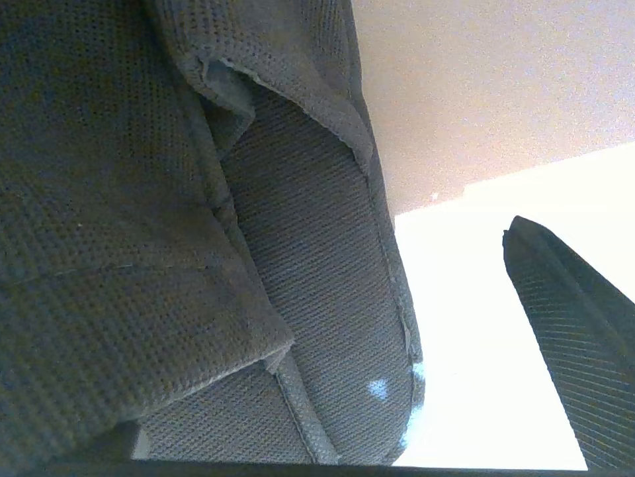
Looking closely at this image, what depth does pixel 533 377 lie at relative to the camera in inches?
10.93

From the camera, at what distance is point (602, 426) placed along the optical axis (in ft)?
0.265

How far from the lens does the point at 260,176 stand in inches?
5.25

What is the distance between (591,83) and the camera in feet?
0.598

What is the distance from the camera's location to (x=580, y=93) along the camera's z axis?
0.182 m

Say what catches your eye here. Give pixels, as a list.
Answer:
- slippers (104, 238)

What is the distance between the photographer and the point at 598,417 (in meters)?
0.082
